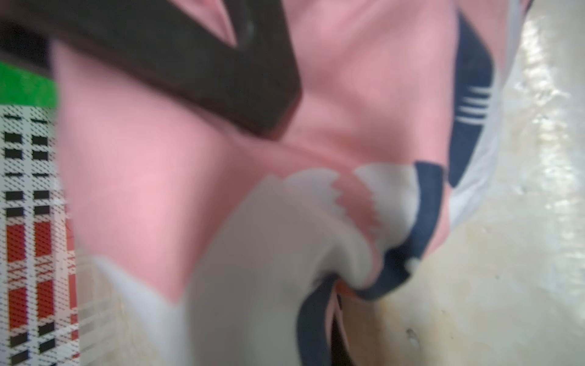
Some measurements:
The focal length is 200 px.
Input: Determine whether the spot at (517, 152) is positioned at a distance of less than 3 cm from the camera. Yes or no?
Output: no
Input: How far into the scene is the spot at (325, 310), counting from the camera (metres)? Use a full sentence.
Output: From the lens, the spot at (325, 310) is about 0.060 m away.
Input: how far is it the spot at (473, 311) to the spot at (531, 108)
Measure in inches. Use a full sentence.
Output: As the crow flies, the spot at (473, 311) to the spot at (531, 108) is 3.1 in.
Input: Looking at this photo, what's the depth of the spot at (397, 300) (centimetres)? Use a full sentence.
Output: The estimated depth of the spot at (397, 300) from the camera is 9.9 cm.
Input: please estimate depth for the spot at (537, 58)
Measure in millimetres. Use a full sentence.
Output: Measured from the camera, the spot at (537, 58) is 75 mm away.
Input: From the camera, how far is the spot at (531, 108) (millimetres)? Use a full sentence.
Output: The distance between the lens and the spot at (531, 108) is 76 mm.
